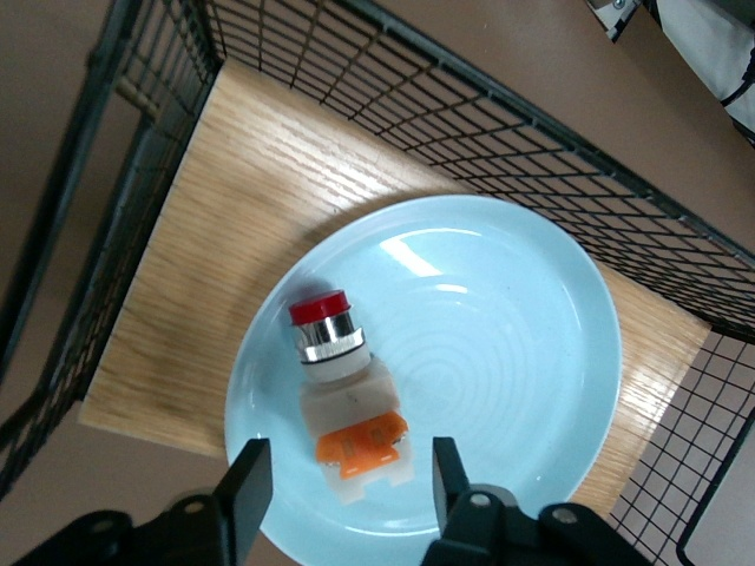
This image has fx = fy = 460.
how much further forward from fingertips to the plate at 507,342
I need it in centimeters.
6.1 cm

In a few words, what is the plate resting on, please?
A light wooden board.

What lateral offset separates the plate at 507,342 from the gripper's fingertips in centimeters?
7.2 cm right

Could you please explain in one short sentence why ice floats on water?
Ice floats because it is less dense than liquid water.

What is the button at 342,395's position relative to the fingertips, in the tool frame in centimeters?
0.4 cm left, 2.1 cm up, 1.0 cm forward

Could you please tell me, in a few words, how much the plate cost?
Sorry, the photo can't tell.

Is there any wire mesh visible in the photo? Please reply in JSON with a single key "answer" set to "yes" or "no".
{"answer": "yes"}

